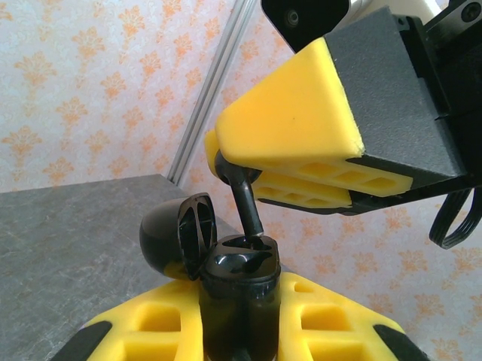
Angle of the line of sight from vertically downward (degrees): 71
